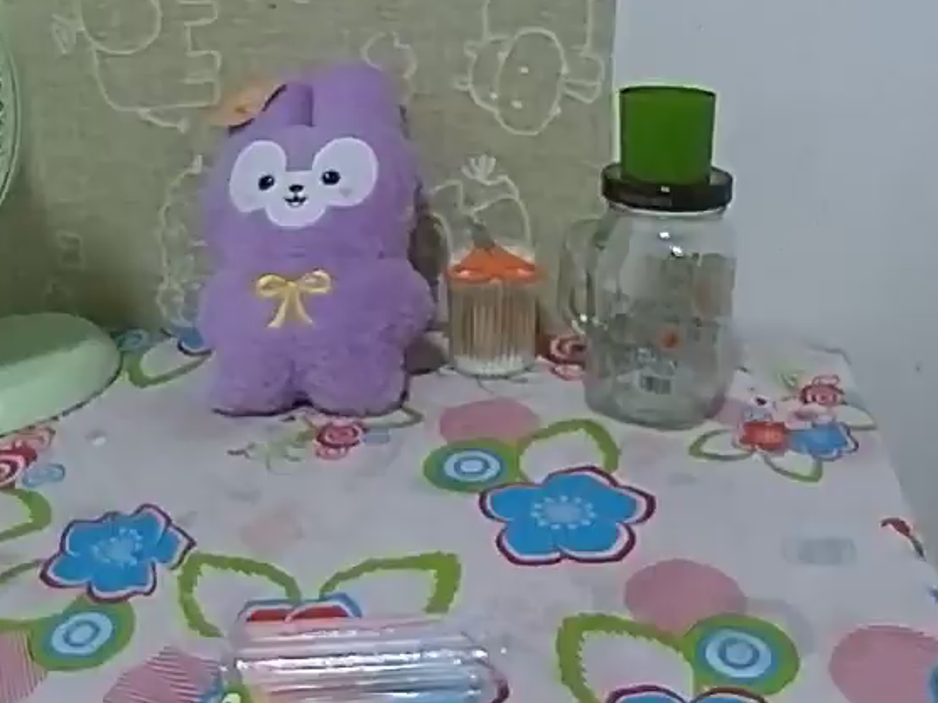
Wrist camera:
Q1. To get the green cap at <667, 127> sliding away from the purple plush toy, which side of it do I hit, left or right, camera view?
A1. left

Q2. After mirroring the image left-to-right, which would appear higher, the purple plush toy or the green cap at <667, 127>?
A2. the green cap

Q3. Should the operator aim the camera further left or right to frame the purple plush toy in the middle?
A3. left

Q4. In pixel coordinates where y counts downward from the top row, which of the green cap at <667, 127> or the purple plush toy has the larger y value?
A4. the purple plush toy

